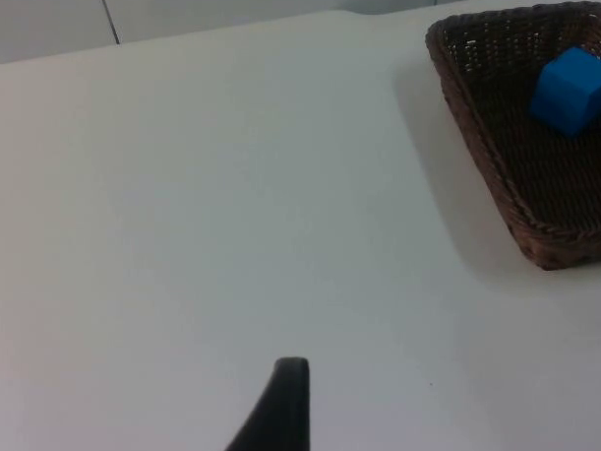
### Is distance camera to the spot at (274, 45) smaller than 20 inches? Reply YES or NO.
NO.

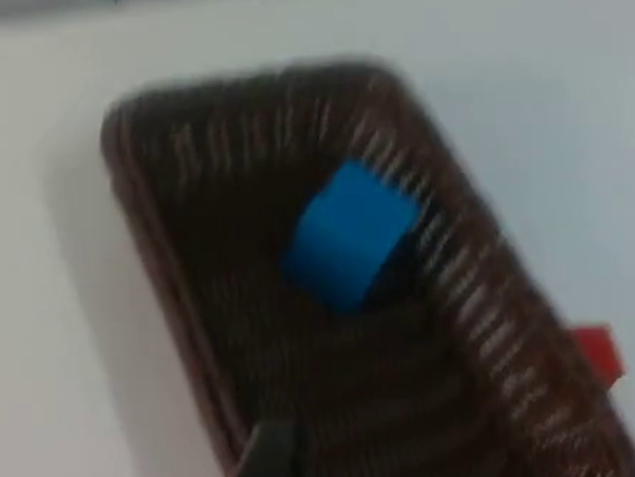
### Is distance camera to the spot at (332, 399) smaller than 31 inches? Reply YES or NO.
YES.

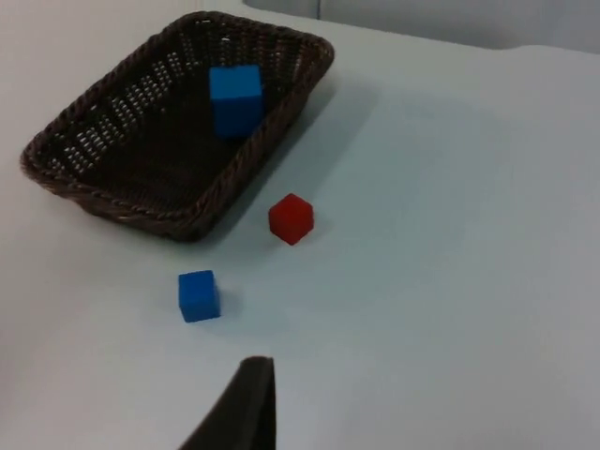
### Is distance camera to the small blue block at pixel (197, 296) smaller than 12 inches? Reply YES or NO.
NO.

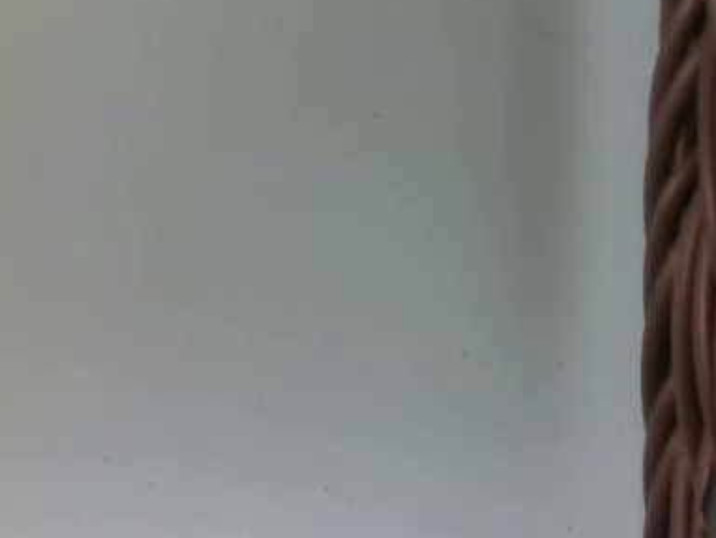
### Is distance camera to the spot at (135, 270) smaller than 5 inches? Reply YES or NO.
NO.

